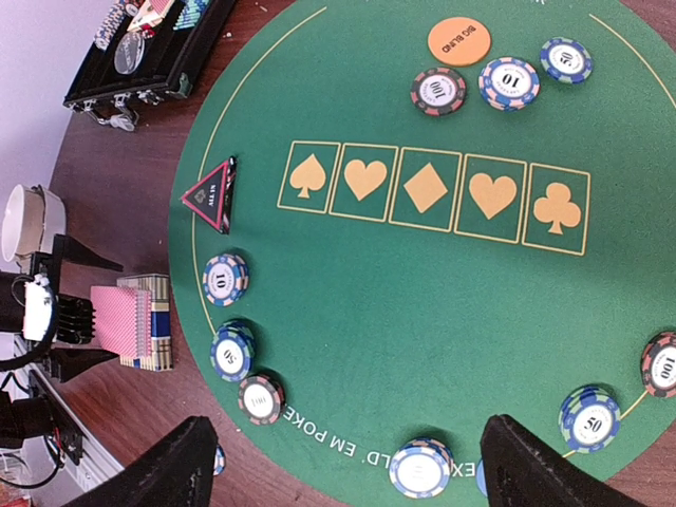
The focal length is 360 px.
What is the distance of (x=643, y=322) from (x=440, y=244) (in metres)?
0.151

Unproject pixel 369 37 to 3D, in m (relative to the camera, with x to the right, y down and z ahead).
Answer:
(0.022, -0.180, 0.266)

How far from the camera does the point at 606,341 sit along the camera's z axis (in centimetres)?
18.0

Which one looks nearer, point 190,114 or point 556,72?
point 556,72

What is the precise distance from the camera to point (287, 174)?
277mm

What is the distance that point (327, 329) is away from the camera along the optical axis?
250mm

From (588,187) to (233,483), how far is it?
369 mm

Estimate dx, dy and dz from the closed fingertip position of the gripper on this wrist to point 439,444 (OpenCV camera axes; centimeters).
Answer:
(6.2, 7.2, 11.5)

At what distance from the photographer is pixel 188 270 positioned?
30.6 centimetres

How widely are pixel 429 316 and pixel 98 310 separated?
12.50 inches

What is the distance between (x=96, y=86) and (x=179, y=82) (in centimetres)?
22.8

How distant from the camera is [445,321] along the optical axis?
0.727 ft

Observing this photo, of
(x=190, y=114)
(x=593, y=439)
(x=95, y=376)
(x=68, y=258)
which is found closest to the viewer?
(x=593, y=439)

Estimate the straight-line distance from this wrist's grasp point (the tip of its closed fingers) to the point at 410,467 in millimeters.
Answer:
143

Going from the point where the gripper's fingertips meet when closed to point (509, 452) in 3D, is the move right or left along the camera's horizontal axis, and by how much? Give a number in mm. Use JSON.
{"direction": "right", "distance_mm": 39}

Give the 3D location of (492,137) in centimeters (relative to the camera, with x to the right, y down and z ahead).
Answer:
(10.2, -7.7, 22.2)

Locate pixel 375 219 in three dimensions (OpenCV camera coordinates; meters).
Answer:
(0.022, -0.022, 0.247)

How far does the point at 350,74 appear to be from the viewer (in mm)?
268

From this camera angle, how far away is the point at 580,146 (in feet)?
0.652

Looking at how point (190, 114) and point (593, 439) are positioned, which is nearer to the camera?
point (593, 439)

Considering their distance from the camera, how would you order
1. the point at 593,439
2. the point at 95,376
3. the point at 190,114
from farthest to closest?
the point at 95,376 → the point at 190,114 → the point at 593,439

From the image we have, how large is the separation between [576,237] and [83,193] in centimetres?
55.8

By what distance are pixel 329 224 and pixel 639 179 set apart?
226 mm

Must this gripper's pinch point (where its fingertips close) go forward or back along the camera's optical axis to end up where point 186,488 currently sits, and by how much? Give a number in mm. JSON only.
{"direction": "back", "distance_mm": 23}

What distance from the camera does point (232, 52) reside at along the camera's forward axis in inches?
12.83

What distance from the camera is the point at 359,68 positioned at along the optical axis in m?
0.266

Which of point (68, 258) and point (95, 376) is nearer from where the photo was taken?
point (68, 258)
